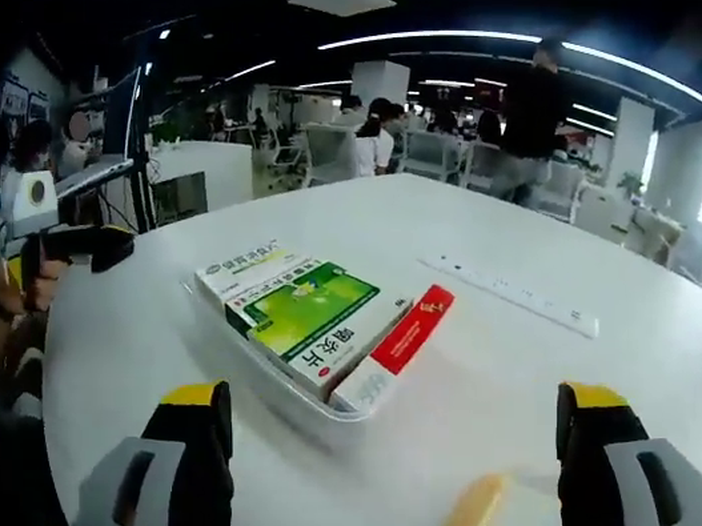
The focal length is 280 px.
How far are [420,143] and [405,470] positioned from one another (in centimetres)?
280.7

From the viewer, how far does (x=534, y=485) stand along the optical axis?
0.129 m

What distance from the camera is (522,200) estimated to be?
1629 mm

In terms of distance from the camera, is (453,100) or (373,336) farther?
(453,100)

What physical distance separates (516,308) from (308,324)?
0.925 feet

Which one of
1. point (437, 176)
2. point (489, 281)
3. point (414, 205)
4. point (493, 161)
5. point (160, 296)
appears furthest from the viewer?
point (437, 176)

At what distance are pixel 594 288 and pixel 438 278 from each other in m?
0.320

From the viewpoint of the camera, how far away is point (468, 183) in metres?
2.176

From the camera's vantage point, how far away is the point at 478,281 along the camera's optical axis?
0.389 m

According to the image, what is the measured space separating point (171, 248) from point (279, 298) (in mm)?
334

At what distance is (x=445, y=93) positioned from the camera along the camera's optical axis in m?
2.922

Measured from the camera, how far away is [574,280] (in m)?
0.399

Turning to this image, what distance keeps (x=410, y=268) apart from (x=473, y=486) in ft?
1.030

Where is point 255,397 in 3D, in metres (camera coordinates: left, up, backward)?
(0.086, -0.114, -0.214)

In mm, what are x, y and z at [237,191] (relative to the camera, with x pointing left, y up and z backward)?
(856, 526, -1939)

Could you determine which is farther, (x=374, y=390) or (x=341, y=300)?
(x=341, y=300)

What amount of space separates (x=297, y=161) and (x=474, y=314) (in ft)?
11.886

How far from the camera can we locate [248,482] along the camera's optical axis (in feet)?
0.478

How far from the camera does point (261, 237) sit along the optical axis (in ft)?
1.597

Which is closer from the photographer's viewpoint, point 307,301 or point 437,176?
point 307,301

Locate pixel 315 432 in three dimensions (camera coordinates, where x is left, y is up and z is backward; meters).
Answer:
(0.032, -0.131, -0.190)

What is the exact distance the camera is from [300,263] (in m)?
0.299

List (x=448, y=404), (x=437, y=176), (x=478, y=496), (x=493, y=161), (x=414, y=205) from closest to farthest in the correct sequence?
(x=478, y=496) → (x=448, y=404) → (x=414, y=205) → (x=493, y=161) → (x=437, y=176)
